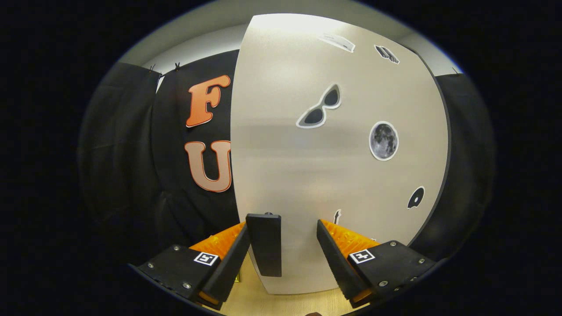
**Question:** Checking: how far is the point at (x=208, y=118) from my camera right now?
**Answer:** 57.9 centimetres.

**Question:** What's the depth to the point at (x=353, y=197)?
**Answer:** 15.2 centimetres.

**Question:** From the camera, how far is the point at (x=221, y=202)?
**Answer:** 66.7 centimetres.

